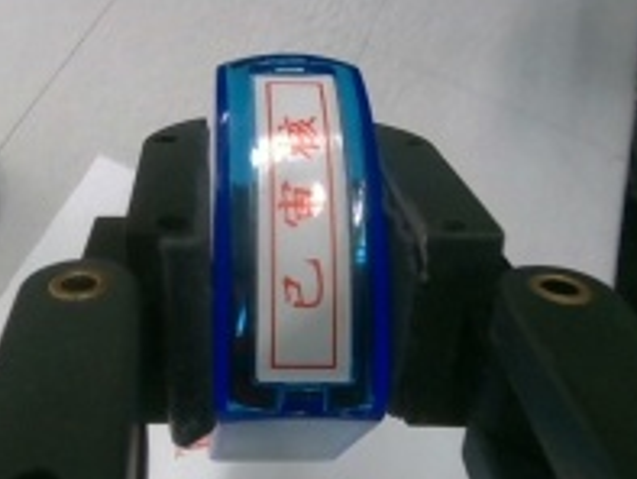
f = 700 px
| depth reading for the surface at [593, 370] | 7 centimetres |
| estimated 3D distance, the surface at [198, 192] to the surface at [593, 370] | 5 centimetres |
| estimated 3D distance, the surface at [27, 406] to the surface at [612, 17] | 32 centimetres |
| camera-to-surface at [8, 27] distance | 23 centimetres |
| which farther the surface at [27, 406] or the surface at [198, 192] | the surface at [198, 192] |
| distance between the surface at [541, 189] and the surface at [415, 199] | 18 centimetres |
